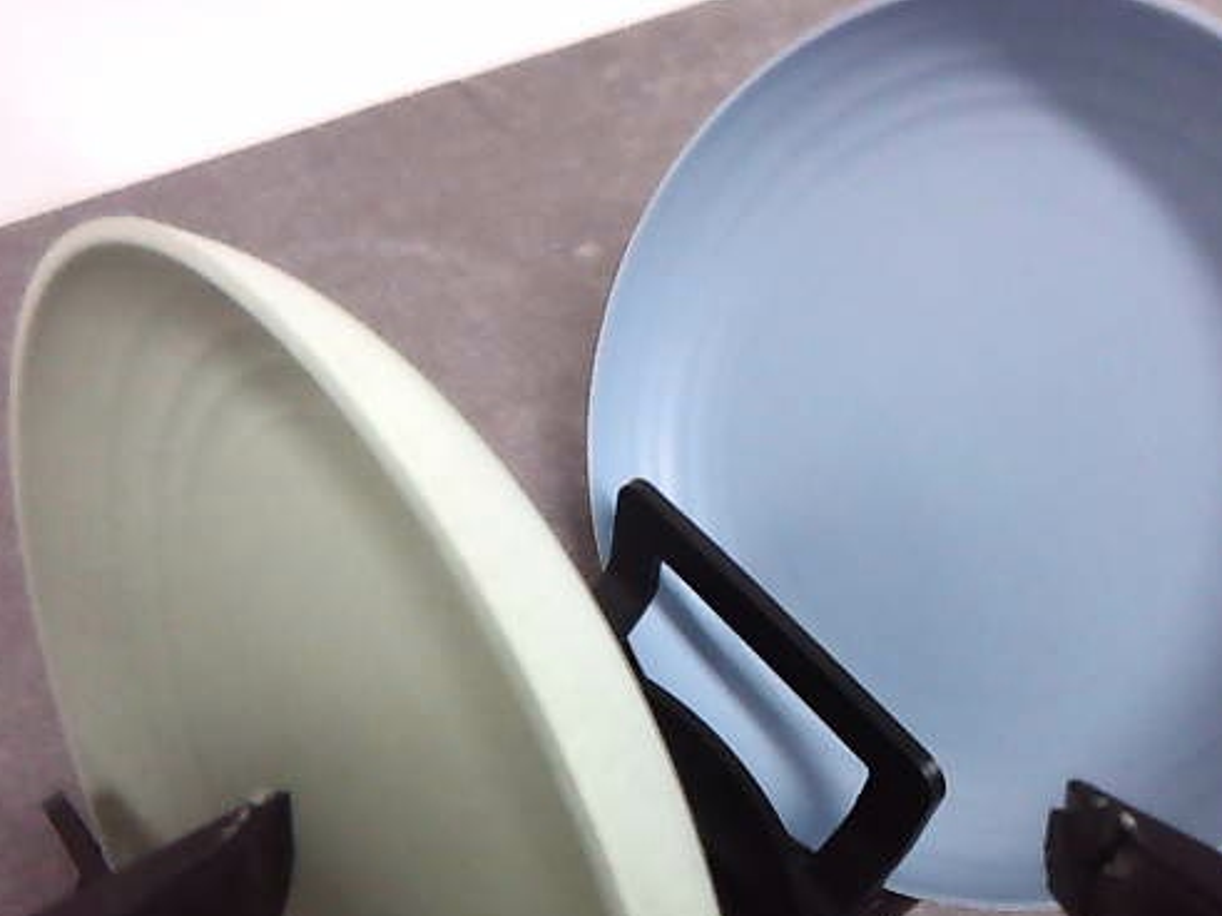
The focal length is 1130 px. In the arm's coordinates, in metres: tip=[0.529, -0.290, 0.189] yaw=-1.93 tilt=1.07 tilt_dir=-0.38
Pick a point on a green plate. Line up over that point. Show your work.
Green plate: pixel (364, 720)
Spot straight below the gripper: (677, 825)
Error right in the image ~ -0.048 m
Error up in the image ~ 0.037 m
Image right, in the arm's axes = (cos(yaw), sin(yaw)) = (cos(-1.93), sin(-1.93)) = (-0.352, -0.936)
Image up, in the arm's axes = (-sin(yaw), cos(yaw)) = (0.936, -0.352)
Move = error right * image right + error up * image up = -0.048 * (-0.352, -0.936) + 0.037 * (0.936, -0.352) = (0.052, 0.032) m
Target = tip + move = (0.529, -0.290) + (0.052, 0.032) = (0.581, -0.258) m
Length of the move = sqrt(0.052**2 + 0.032**2) = 0.061 m
Already lined up (within 0.02 m)? 0.061 >= 0.02, so no
